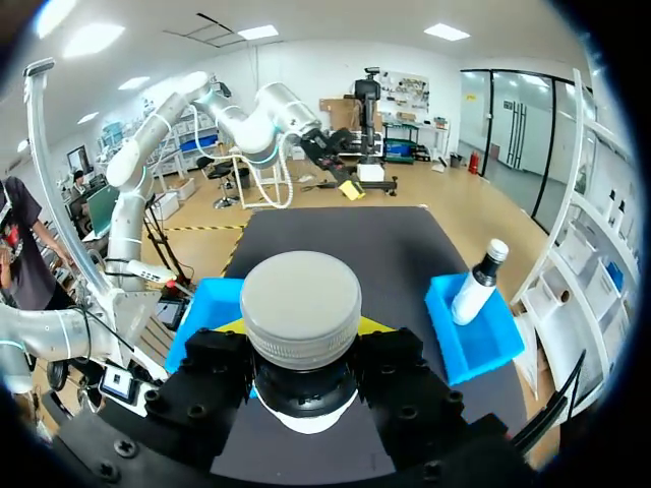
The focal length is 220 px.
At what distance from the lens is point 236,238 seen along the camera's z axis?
6.481 feet

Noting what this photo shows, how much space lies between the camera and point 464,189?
106.62 inches

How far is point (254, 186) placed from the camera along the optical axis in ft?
9.742

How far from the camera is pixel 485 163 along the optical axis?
3.075 meters

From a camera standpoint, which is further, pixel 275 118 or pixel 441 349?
pixel 275 118

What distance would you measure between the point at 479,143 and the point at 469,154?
437 mm

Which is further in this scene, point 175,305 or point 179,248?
point 179,248

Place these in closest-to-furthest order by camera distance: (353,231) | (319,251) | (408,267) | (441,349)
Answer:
(441,349)
(408,267)
(319,251)
(353,231)

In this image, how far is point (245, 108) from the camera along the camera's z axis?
3559mm

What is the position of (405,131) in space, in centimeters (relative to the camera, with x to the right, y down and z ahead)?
(183.7, -213.2, 365.0)

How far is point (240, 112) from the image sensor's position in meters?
0.558

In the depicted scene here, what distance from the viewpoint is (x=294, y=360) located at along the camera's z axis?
0.068 meters

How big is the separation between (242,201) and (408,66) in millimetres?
4135

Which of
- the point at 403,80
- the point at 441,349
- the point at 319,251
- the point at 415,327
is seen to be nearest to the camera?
the point at 441,349

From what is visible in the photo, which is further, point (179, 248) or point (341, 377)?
point (179, 248)

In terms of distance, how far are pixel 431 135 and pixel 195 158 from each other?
5.044m

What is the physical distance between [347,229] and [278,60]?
13.632 feet

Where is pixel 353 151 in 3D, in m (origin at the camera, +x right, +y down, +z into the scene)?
(0.654, -1.410, 3.288)

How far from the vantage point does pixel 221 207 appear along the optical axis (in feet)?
8.192

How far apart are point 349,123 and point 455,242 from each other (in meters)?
2.840

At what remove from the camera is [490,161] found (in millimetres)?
2973

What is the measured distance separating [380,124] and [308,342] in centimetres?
392.9

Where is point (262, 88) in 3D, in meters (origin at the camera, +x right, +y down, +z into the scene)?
(-0.132, -0.390, 0.453)
